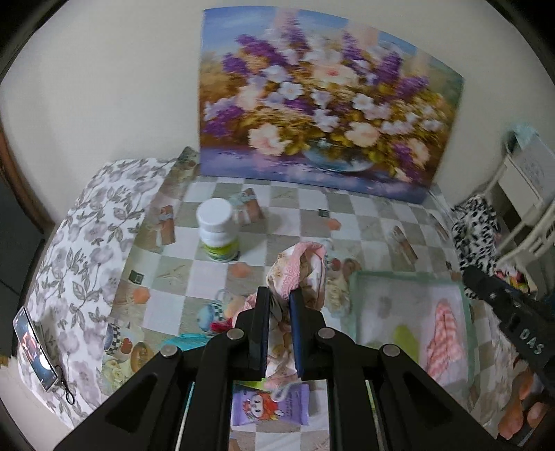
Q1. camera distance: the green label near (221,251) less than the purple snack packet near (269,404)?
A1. No

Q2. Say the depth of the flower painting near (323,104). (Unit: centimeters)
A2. 35.8 cm

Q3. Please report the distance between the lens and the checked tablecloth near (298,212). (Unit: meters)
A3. 0.431 m

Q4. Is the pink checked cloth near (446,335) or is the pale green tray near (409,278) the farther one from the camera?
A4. The pale green tray

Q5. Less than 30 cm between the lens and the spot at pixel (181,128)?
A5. No

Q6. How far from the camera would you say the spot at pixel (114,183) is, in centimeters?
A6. 44.2 cm

